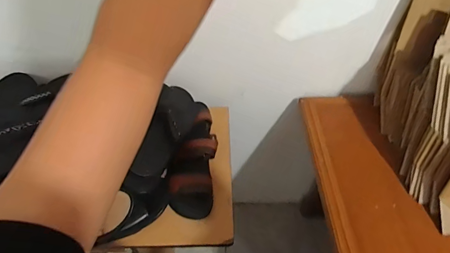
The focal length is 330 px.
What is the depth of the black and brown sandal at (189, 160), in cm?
80.7
